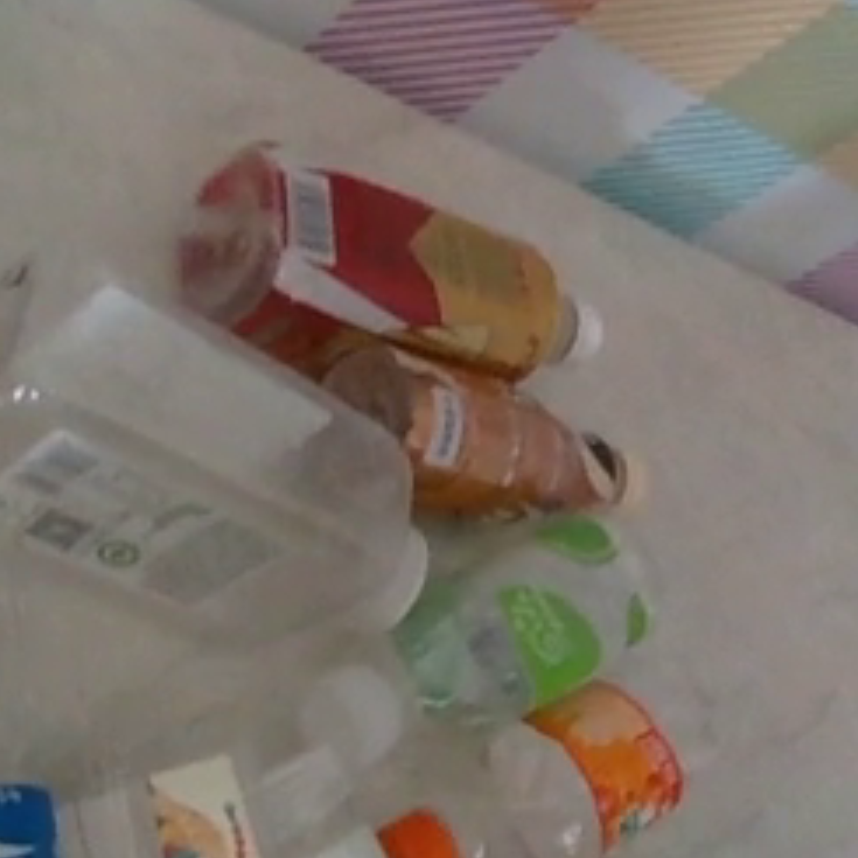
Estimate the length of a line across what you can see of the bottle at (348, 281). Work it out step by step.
Actual span ≈ 15.5 cm
Edges: (192, 222), (558, 362)
Span in pixels = √((558 - 192)² + (362 - 222)²) = 392 px
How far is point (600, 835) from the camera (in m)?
0.474
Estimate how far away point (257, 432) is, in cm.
40.2
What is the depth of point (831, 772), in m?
0.658
